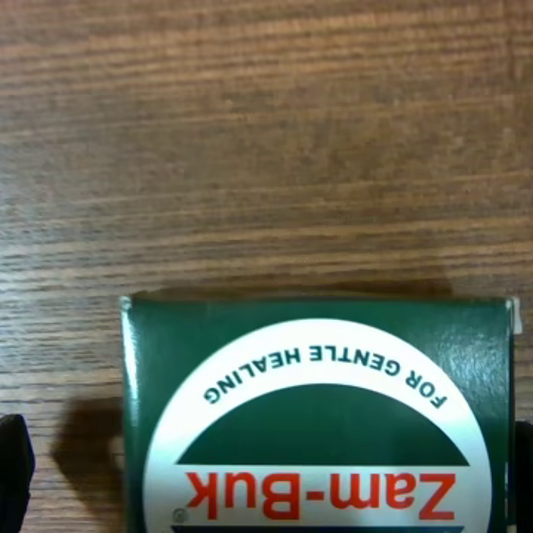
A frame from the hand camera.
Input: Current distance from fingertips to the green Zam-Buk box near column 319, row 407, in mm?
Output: 21 mm
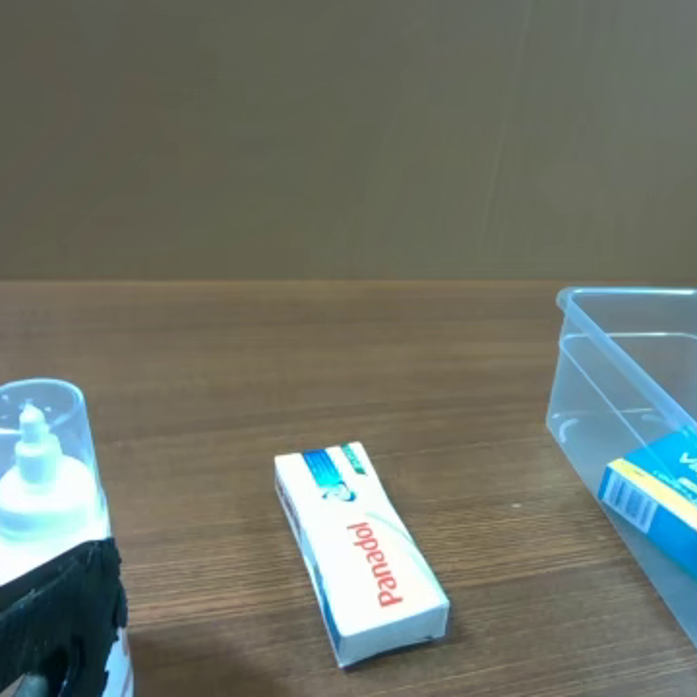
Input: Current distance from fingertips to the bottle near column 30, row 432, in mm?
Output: 144 mm
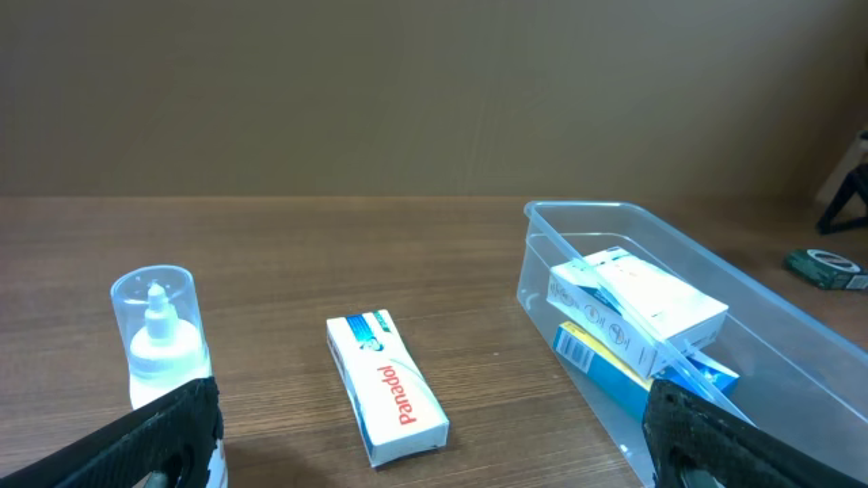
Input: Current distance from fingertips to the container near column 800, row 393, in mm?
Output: 327 mm
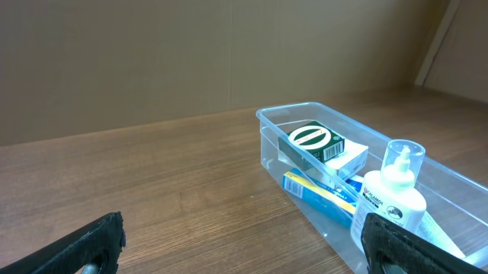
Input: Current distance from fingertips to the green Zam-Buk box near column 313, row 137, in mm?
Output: 260 mm
